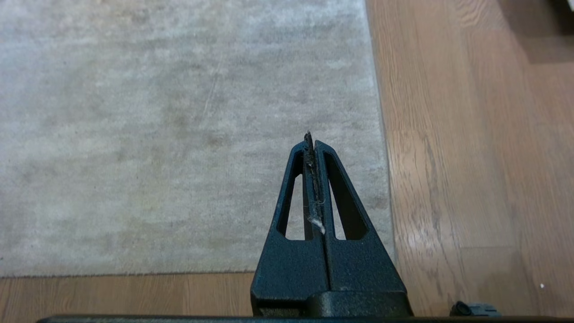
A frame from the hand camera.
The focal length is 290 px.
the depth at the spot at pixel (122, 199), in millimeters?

Roughly 740 mm.

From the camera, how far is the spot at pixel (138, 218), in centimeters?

I'd estimate 72.3 cm.

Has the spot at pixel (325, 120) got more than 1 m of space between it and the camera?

No

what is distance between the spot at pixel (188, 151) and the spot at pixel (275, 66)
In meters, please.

Just about 0.343 m.

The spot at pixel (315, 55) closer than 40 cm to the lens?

No

